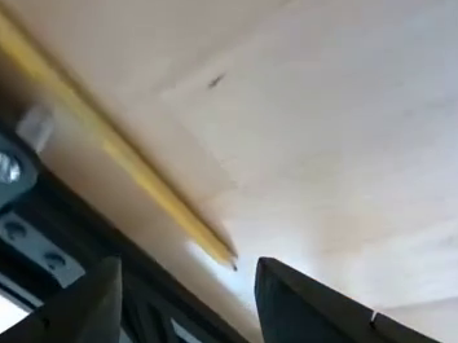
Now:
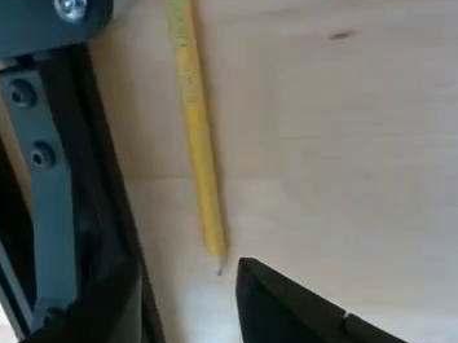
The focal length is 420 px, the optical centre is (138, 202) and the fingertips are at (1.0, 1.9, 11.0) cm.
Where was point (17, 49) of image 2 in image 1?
out of view
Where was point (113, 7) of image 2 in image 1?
[35, 149]
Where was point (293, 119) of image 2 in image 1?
[219, 146]
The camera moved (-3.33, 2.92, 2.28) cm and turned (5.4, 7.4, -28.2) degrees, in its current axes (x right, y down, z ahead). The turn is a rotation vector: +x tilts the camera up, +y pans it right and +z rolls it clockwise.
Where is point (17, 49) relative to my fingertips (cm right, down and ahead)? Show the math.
Same point in image 1: out of view, so can't triangulate
Depth ≈ 11.9 cm
Right of the camera = (x - centre x) * depth / focal length = (17 - 138) * 11.9 / 420 = -3.4 cm
Down from the camera = (y - centre y) * depth / focal length = (49 - 202) * 11.9 / 420 = -4.3 cm
From the fingertips = (right, down, depth) - fingertips = (-3.4, -4.3, 11.9) - (1.0, 1.9, 11.0) = (-4.4, -6.2, 0.9) cm
Is that point where the fingertips would close? no
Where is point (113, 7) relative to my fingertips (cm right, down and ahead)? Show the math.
Same point in image 1: (35, 149)
Lens distortion: small
Without the rotation = (35, 149) rotated by (-5.4, -7.4, 28.2) degrees = (8, 130)
Parallax in y = 130 - 7 = 123 px
Pixels from centre = 130 - 202 = -72 px
Depth = (focal length * move down - pixels from centre * move ahead) / parallax = (420 * 2.92 - (-72) * 2.28) / 123 = (1226.4 - (-164.16)) / 123 = 1390.56 / 123 = 11.3 cm
Right of the camera = (x - centre x) * depth / focal length = (113 - 138) * 11.3 / 420 = -0.7 cm
Down from the camera = (y - centre y) * depth / focal length = (7 - 202) * 11.3 / 420 = -5.2 cm
From the fingertips = (right, down, depth) - fingertips = (-0.7, -5.2, 11.3) - (1.0, 1.9, 11.0) = (-1.7, -7.1, 0.3) cm
Is that point where the fingertips would close? no
